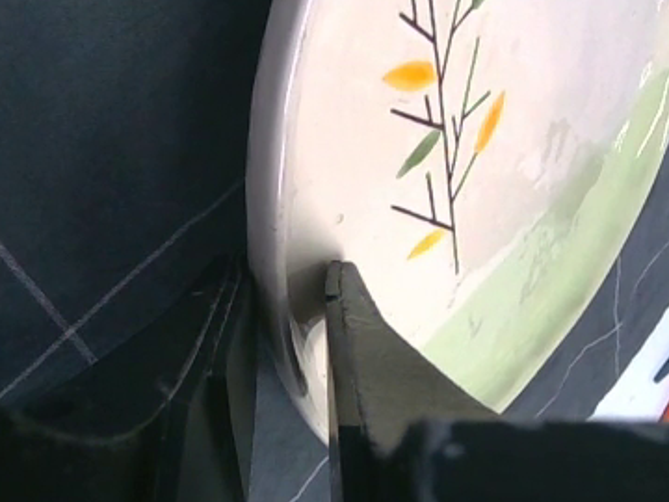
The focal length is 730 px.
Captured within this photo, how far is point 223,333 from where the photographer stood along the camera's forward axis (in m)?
0.100

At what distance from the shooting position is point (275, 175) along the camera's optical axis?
0.397 feet

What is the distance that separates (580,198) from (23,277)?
186mm

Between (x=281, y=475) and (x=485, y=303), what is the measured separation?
77 mm

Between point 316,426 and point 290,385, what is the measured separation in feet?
0.055

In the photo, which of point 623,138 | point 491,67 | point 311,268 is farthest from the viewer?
point 623,138

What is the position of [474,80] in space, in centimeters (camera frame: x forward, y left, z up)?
(17.1, -3.3, 4.0)

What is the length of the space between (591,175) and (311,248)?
138mm

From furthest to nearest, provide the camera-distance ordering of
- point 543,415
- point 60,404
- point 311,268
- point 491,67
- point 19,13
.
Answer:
point 543,415, point 491,67, point 311,268, point 19,13, point 60,404

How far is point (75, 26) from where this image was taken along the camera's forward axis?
0.109m

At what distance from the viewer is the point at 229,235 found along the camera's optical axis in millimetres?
148

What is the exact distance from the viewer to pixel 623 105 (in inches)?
9.61

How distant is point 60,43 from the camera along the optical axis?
0.354ft

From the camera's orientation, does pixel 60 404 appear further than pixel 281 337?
No

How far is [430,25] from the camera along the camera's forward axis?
149 mm

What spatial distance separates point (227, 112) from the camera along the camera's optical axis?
0.135 metres

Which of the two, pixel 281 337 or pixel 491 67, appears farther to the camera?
pixel 491 67

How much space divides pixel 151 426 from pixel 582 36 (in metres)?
0.180

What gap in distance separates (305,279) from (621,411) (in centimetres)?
29.1

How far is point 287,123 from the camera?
4.66 inches

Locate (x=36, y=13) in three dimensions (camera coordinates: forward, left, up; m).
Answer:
(0.104, 0.044, 0.035)

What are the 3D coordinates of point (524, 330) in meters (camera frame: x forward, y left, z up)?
(0.249, -0.064, -0.026)
